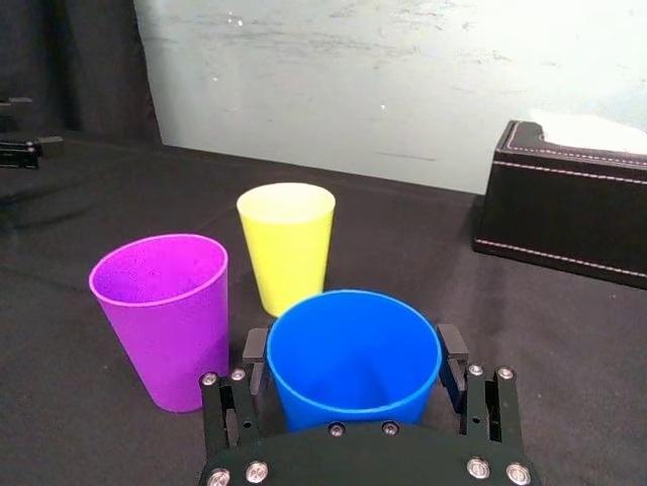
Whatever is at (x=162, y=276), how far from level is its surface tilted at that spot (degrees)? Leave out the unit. 86
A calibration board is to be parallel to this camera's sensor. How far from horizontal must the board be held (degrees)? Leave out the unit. 61
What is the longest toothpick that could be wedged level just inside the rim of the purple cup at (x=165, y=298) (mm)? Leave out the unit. 63
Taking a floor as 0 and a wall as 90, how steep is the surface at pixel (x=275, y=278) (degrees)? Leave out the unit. 81
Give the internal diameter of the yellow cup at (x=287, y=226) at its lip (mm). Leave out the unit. 60
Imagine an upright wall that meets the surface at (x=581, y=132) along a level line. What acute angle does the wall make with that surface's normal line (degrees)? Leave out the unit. 30
